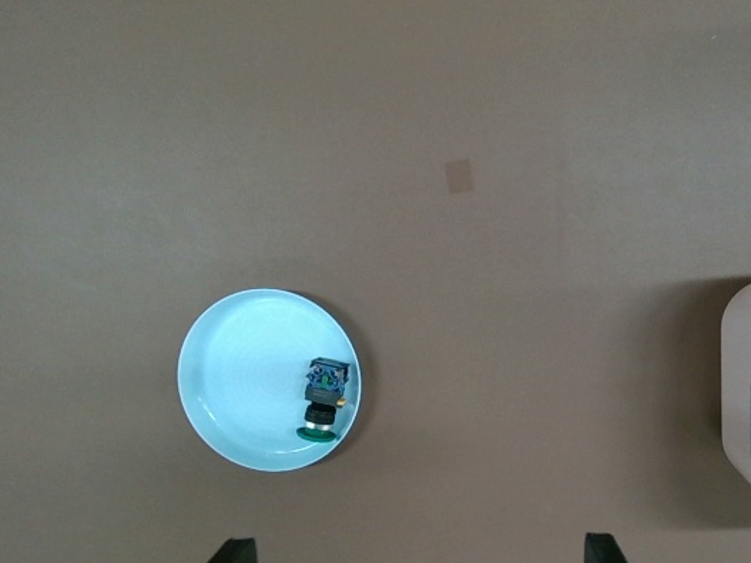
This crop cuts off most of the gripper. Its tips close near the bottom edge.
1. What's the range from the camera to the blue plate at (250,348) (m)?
Approx. 0.561 m.
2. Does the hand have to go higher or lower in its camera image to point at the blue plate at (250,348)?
Up.
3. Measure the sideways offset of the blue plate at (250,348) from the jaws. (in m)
Left 0.203 m.
